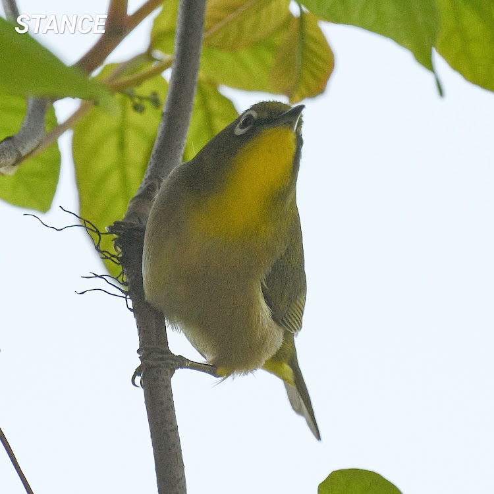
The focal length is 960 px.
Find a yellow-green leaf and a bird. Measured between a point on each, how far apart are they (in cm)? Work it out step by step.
Yellow-green leaf: at (116, 155), depth ≈ 22.5 cm
Bird: at (234, 248), depth ≈ 21.5 cm
Gap across the image ≈ 3.5 cm
Depth gap = 22.5 − 21.5 = 1.0 cm
Total distance = √(gap across the image² + depth gap²) = √(3.5² + 1.0²) = 3.6 cm
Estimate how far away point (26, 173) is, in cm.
20.5
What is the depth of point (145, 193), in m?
0.200
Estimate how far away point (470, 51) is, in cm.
19.4
